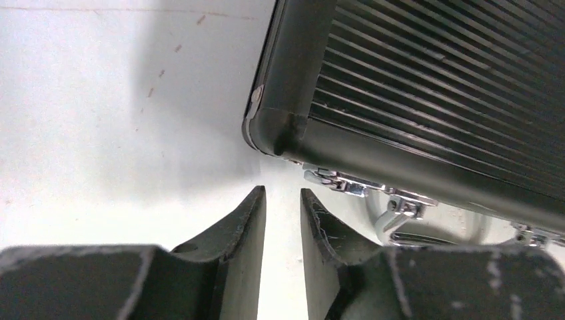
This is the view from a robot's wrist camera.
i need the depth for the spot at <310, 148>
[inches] 3.9 in.
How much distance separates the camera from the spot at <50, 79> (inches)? 5.2 in.
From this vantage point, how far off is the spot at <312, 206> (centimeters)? 11.3 cm.
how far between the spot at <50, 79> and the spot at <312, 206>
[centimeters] 13.3 cm.
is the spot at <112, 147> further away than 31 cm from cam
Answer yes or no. No.
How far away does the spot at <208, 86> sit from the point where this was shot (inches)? 6.0 in.
